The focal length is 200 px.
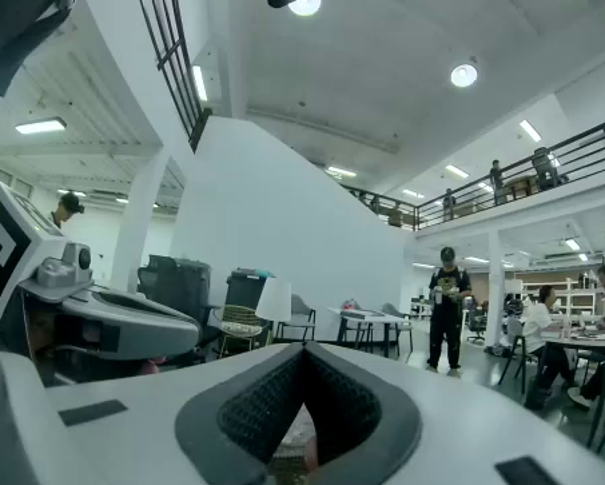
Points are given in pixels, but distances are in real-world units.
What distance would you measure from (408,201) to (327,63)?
21.030ft

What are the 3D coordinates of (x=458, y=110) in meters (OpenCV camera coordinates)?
(3.857, -3.293, 3.704)

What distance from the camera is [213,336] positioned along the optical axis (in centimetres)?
155.9

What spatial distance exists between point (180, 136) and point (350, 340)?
3.917m

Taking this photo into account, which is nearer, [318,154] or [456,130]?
[456,130]

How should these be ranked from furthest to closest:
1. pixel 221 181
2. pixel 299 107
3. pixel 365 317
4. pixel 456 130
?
pixel 299 107
pixel 456 130
pixel 221 181
pixel 365 317

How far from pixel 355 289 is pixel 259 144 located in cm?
286.2

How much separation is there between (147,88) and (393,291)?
4.386 metres

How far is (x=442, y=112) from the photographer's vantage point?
4.150m

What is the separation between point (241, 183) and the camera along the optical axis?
2.953 metres

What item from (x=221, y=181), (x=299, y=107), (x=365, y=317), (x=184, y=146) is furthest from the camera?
(x=299, y=107)

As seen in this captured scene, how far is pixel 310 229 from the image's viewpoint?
10.259ft

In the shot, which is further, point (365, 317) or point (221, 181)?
point (221, 181)

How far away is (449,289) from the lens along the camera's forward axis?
2.009 m

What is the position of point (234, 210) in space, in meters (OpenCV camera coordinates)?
(-1.005, -0.474, 2.876)

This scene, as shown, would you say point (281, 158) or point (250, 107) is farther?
point (250, 107)

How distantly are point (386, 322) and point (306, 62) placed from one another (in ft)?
17.818

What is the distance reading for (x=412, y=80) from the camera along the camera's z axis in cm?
368.1

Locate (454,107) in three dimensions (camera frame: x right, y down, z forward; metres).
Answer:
(3.808, -3.403, 3.771)

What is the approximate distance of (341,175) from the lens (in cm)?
781.9

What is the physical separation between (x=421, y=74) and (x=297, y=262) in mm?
5039

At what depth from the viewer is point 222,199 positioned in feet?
9.376

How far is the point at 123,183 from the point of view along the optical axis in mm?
3345
